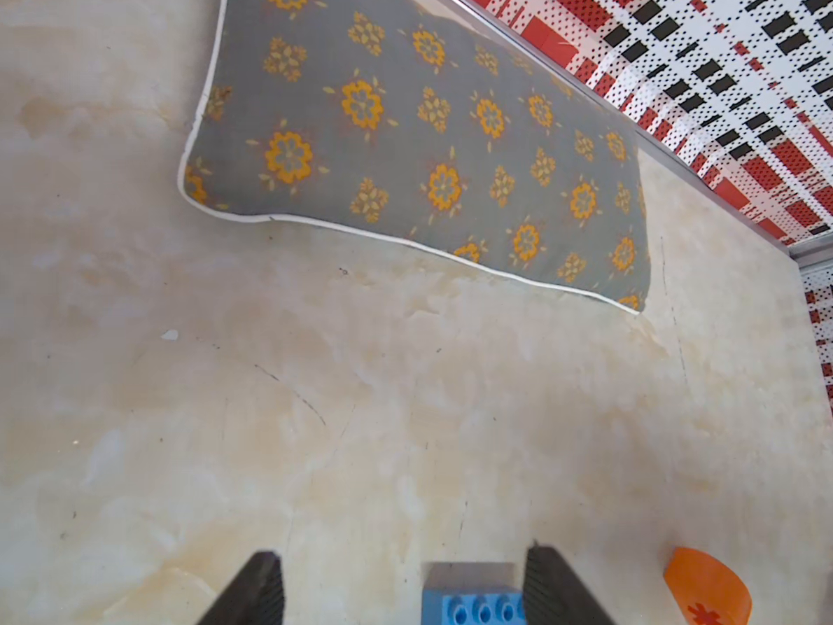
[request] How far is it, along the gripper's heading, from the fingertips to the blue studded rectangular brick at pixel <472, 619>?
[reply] I'd say 8.9 cm.
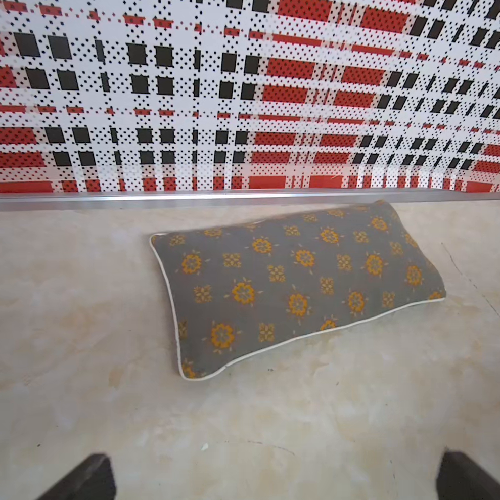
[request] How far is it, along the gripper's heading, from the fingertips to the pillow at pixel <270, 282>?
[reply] I'd say 27.2 cm.
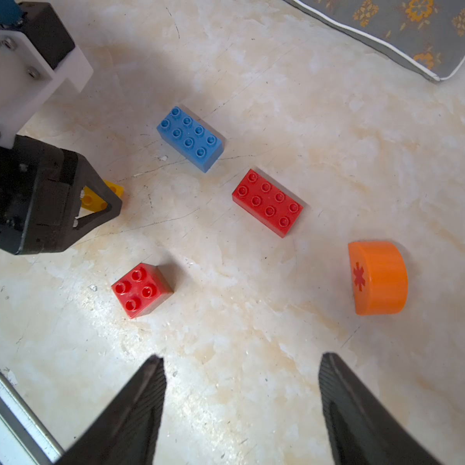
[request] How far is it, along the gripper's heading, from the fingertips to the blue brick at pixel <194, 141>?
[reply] I'd say 21.5 cm.
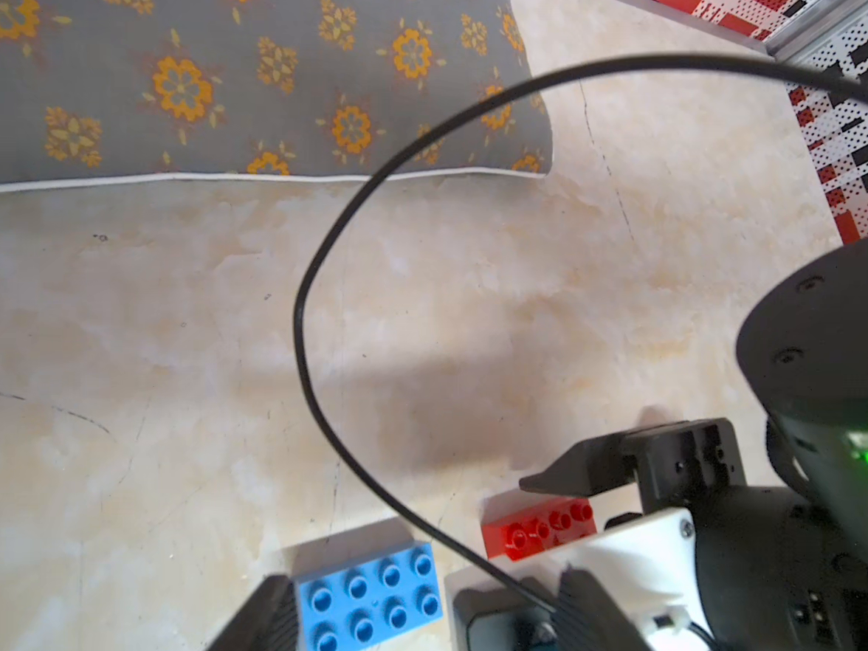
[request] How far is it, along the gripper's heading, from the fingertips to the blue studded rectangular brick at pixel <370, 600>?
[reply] I'd say 8.2 cm.
